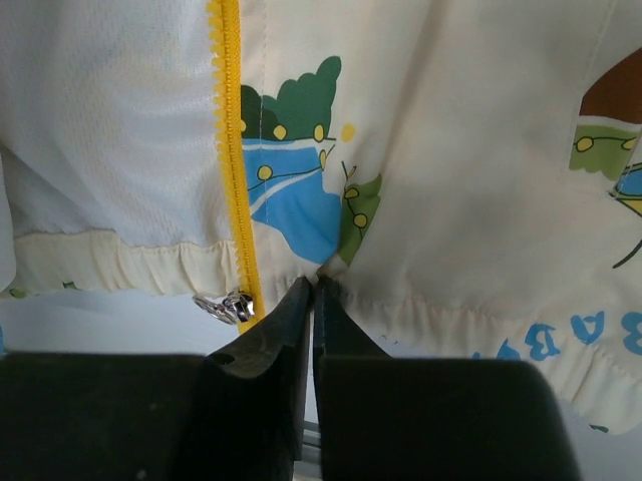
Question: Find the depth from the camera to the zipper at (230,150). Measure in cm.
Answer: 12.2

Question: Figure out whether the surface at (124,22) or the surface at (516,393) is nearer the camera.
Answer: surface at (516,393)

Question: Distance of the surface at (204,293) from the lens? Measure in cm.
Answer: 15.2

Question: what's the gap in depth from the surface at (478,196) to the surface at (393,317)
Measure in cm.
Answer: 2.6

